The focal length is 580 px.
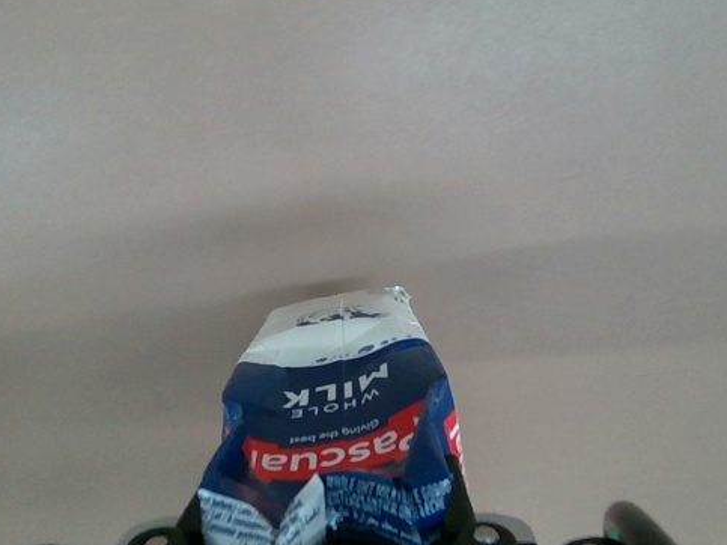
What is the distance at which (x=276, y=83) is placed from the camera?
0.391 m

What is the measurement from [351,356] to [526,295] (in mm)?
261

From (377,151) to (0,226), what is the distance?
0.282 m

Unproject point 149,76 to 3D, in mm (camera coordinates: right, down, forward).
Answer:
(-145, -133, 395)

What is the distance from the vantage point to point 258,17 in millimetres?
381

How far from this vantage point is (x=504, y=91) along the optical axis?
1.254 ft

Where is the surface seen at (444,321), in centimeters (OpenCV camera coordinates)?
(6.0, 3.6, 42.6)

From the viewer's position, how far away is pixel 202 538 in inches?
4.76

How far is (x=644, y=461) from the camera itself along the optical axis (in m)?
0.444

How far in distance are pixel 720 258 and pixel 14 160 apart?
504 mm

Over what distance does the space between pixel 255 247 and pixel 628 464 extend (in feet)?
1.081

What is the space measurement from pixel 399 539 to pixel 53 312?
0.414m

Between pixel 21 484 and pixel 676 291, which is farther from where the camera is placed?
pixel 21 484

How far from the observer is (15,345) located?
453 millimetres

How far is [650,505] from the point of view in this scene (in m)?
0.454

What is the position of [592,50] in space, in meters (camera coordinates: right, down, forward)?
(0.148, -0.144, 0.372)

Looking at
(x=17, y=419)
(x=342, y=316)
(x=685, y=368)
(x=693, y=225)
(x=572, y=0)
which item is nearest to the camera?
(x=342, y=316)

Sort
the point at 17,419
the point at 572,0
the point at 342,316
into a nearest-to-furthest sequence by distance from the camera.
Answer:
the point at 342,316 → the point at 572,0 → the point at 17,419

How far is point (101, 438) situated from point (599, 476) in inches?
15.61

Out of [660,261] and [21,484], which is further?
[21,484]

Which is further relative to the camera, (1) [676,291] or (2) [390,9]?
(1) [676,291]

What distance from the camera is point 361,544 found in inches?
4.38

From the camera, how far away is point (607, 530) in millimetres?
113
